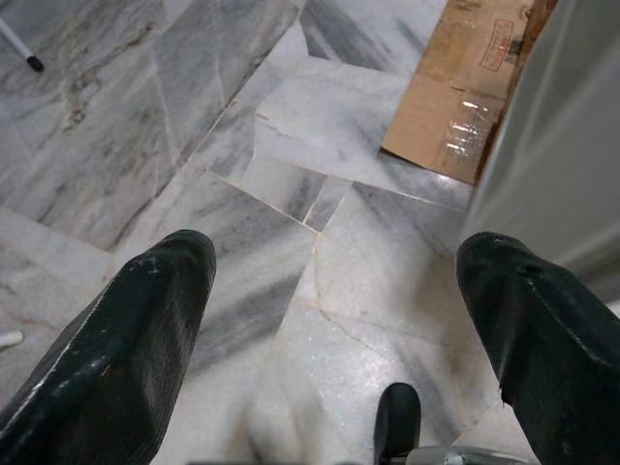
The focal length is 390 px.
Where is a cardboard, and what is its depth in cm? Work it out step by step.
Location: (450, 107)
Endpoints: (419, 63), (507, 94)
Span in the image = √((507 - 419)² + (94 - 63)²) = 93 px
Actual span ≈ 21.7 cm
Depth = focal length × actual span / span in the image = 390 × 21.7 / 93 = 91.0 cm
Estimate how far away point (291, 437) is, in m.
0.644
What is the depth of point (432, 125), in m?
0.875
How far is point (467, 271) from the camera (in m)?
0.095
